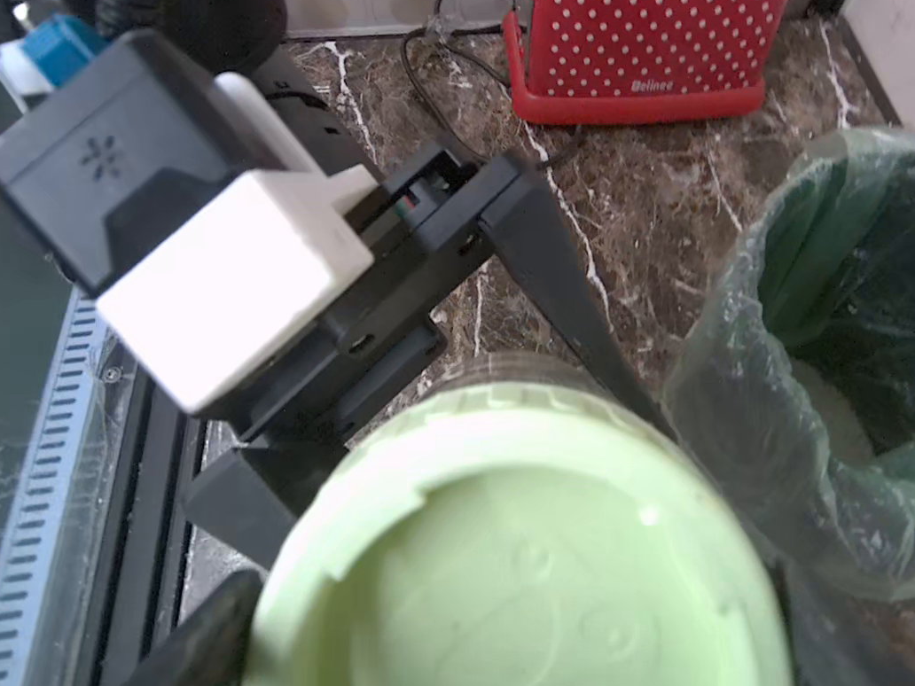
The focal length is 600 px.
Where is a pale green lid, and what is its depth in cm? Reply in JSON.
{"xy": [517, 619], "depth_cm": 8.9}
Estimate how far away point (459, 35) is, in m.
0.71
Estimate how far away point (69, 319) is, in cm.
51.3
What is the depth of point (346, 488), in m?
0.08
